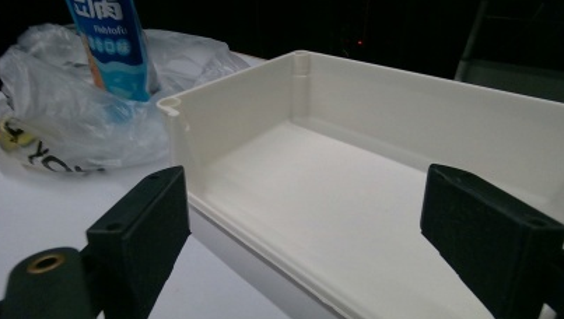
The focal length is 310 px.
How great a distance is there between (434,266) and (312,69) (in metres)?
0.24

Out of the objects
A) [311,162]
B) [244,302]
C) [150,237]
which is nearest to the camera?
[150,237]

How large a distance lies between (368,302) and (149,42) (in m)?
0.42

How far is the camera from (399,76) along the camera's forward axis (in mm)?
289

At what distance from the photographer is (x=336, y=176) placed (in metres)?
0.29

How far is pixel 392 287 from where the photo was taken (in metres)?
0.19

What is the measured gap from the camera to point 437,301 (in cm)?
18.5

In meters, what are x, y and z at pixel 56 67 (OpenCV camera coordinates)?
(-0.231, -0.094, 0.305)

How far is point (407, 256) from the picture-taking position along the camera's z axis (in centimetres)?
21.6

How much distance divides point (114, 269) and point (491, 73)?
1.76 meters

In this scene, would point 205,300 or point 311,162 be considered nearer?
point 205,300

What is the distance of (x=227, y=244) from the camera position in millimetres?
219

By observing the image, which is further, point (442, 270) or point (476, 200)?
point (442, 270)

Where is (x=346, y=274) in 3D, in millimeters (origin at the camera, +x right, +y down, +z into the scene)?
(43, 77, 203)

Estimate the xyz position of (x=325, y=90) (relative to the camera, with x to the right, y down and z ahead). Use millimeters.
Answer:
(49, -79, 348)

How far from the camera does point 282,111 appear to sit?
36.1 centimetres

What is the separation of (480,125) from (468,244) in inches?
8.82

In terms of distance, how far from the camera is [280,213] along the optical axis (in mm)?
253

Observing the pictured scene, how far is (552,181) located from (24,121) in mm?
480

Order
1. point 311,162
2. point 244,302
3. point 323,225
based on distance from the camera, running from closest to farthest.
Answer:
point 244,302 → point 323,225 → point 311,162

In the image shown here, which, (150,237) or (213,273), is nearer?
(150,237)

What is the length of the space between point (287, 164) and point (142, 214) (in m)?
0.24

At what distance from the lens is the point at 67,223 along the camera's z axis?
24.9 cm
